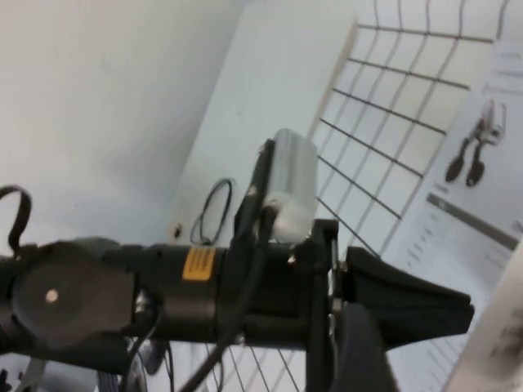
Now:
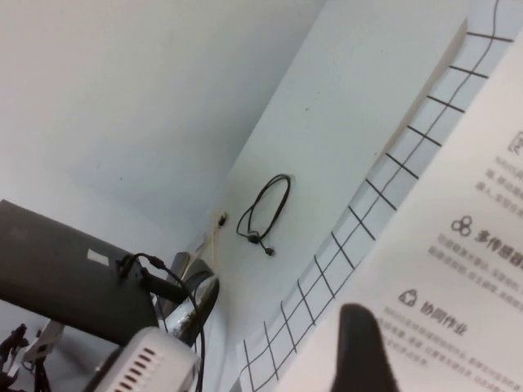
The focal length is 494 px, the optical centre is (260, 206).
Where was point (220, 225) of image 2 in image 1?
[176, 237]
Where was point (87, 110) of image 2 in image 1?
[29, 144]
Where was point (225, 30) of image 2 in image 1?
[152, 47]
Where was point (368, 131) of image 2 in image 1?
[289, 127]
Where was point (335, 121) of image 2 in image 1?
[262, 121]
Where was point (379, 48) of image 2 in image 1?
[291, 48]
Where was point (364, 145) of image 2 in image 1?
hidden
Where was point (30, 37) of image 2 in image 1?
out of view
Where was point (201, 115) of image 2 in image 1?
[144, 132]
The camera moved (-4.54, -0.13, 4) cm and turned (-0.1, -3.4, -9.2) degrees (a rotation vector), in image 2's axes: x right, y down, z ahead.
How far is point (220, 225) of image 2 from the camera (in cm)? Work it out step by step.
Same point in image 1: (176, 237)
Lens distortion: small
Corrected for the turn = (176, 237) rotated by (0.1, 3.4, 9.2) degrees = (202, 225)
Parallax in x = 202 - 220 = -18 px
Pixels from centre = 202 - 260 = -58 px
Depth = (focal length * move right - pixels from centre * move ahead) / parallax = (494 * (-4.54) - (-58) * 4) / (-18) = (-2242.76 - (-232)) / (-18) = -2010.76 / (-18) = 111.7 cm
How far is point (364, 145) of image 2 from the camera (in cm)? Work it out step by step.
Same point in image 1: hidden, so can't triangulate
Depth ≈ 69.5 cm
